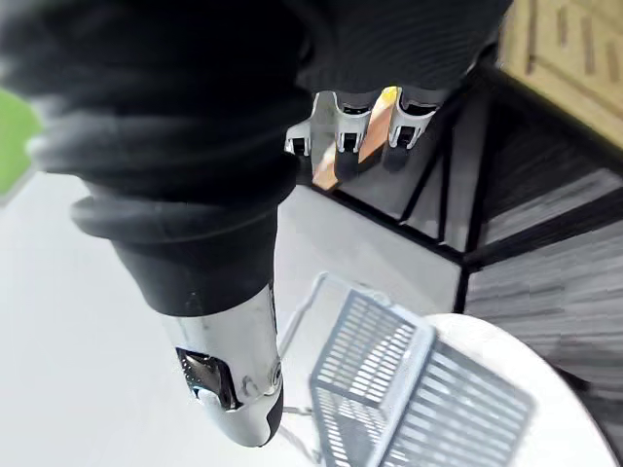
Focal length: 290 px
What's the depth to the spot at pixel <364, 405>?
Options: 13.6 inches | 49.6 inches | 26.0 inches
26.0 inches
between the spot at pixel <511, 422> and the spot at pixel <463, 232> which is further from camera
Options: the spot at pixel <463, 232> | the spot at pixel <511, 422>
the spot at pixel <463, 232>
How far away does the spot at pixel <331, 80> sit from the point where this was shot?
Options: 2.9 inches | 1.6 inches
2.9 inches
Quick check: how far is the spot at pixel <138, 197> from the spot at pixel <223, 224>?
0.7 inches.
How far apart are the spot at pixel <463, 232> and the spot at pixel <511, 422> in real space, point to point?
Options: 35.8 inches | 19.7 inches
35.8 inches
I'd like to know the distance between the spot at pixel <331, 80> and the spot at pixel <472, 44>.
Options: 1.3 inches | 0.7 inches | 2.5 inches | 4.8 inches
1.3 inches
Let me know the depth of the spot at pixel <223, 224>.
Options: 1.6 inches | 2.5 inches | 6.0 inches | 3.9 inches
2.5 inches
